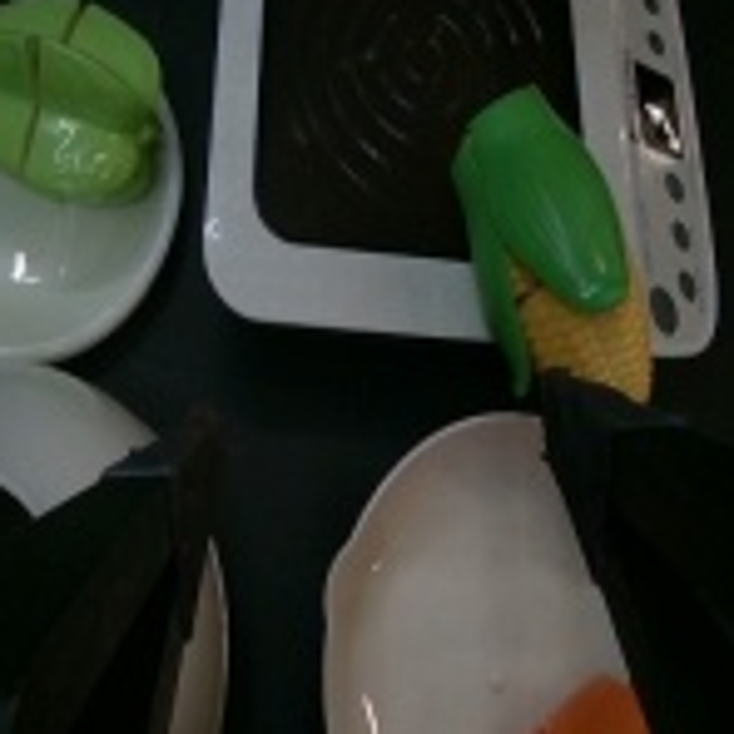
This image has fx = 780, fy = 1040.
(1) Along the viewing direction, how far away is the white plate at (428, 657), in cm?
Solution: 25.0 cm
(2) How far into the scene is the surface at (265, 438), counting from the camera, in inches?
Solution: 10.4 in
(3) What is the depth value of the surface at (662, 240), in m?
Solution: 0.289 m
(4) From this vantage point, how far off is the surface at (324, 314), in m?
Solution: 0.242 m
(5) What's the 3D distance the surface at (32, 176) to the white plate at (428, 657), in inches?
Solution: 6.6 in
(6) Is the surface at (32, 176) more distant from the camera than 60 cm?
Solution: no
